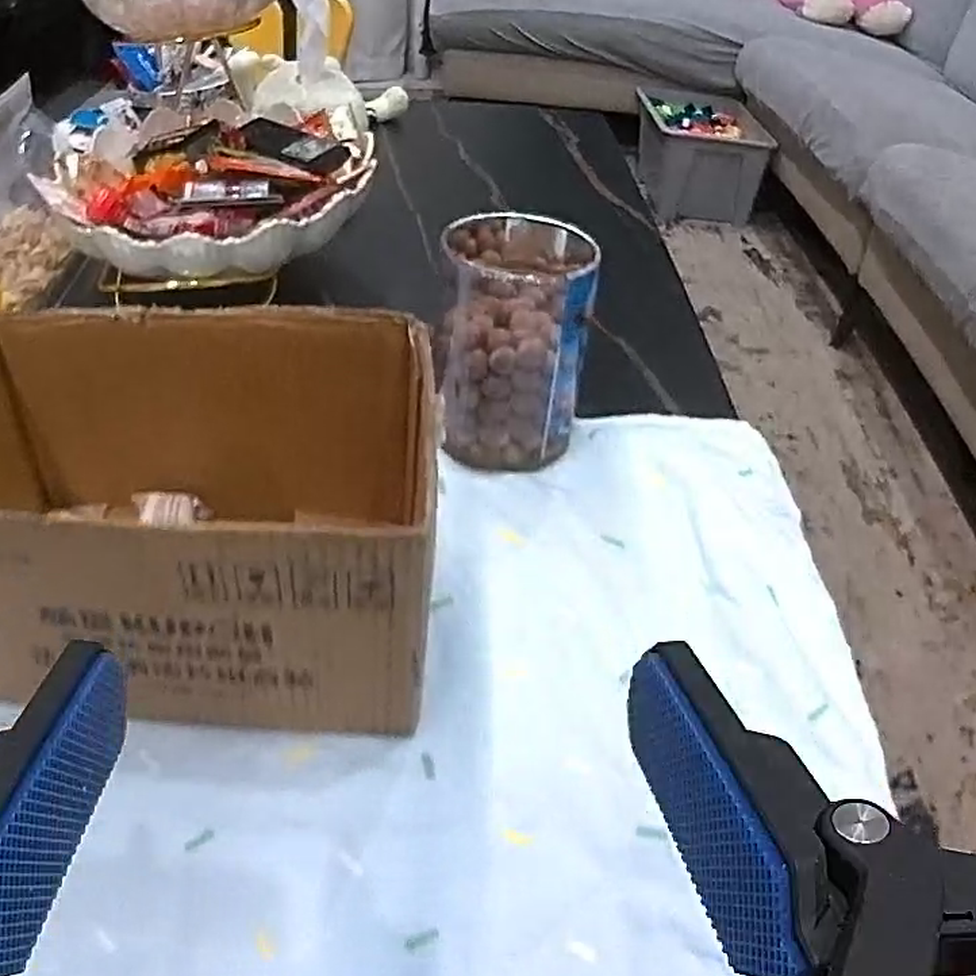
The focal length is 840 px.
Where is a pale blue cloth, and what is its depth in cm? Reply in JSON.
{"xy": [365, 913], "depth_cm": 31.9}
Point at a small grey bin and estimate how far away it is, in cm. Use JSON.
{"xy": [703, 156], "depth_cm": 162.3}
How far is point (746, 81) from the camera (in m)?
1.639
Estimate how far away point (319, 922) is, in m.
0.315
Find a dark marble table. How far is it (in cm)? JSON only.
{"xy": [500, 169], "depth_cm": 92.8}
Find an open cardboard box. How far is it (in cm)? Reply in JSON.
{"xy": [202, 575], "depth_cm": 30.7}
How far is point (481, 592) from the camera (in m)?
0.459
